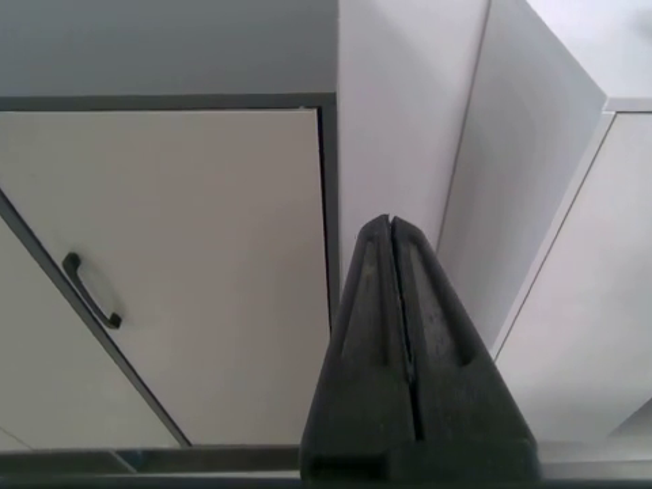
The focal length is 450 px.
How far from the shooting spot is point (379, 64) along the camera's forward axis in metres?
0.536

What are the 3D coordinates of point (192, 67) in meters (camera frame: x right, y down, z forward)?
(-0.086, -0.114, 0.295)

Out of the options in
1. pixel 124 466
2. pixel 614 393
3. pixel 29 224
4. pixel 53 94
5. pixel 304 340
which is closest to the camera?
pixel 53 94

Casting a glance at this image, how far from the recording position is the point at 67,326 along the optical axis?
46.1 centimetres

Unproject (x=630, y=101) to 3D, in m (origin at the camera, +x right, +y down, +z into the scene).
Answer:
(0.185, -0.087, 0.260)

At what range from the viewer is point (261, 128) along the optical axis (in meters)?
0.281

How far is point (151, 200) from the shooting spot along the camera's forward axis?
1.083ft

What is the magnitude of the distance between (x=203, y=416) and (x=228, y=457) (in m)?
0.240

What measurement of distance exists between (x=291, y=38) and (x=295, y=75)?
0.191 ft

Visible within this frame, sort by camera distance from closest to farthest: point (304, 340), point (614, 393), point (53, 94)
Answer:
point (53, 94) → point (304, 340) → point (614, 393)

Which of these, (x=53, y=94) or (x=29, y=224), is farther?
(x=29, y=224)

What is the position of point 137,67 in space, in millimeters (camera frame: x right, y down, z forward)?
(-121, -115, 298)

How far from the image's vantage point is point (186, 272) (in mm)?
389

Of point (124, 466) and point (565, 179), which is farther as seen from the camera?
point (124, 466)

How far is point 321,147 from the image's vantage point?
29.0 cm

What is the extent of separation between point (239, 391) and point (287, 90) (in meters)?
0.418

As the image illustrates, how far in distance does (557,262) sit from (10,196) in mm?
429

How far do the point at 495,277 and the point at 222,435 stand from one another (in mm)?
477

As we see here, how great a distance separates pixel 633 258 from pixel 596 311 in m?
0.081

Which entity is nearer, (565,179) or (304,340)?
(565,179)

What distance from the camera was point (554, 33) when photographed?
333 mm

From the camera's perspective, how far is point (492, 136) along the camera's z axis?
18.53 inches

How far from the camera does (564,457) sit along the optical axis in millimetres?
826
